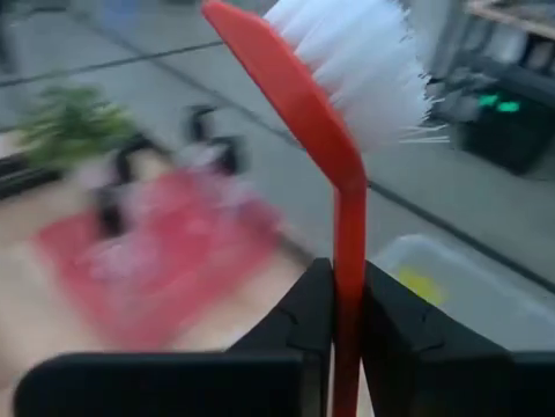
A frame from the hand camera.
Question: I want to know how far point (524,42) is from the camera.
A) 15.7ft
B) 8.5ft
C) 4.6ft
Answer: B)

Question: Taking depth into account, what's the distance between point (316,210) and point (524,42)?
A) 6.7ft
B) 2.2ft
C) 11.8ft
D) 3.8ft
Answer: A)

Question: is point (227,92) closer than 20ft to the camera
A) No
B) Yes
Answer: B)

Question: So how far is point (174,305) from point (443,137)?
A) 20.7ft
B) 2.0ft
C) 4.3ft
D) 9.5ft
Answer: D)

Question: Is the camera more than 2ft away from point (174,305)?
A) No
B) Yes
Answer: A)

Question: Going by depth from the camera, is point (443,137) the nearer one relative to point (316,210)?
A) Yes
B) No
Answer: B)

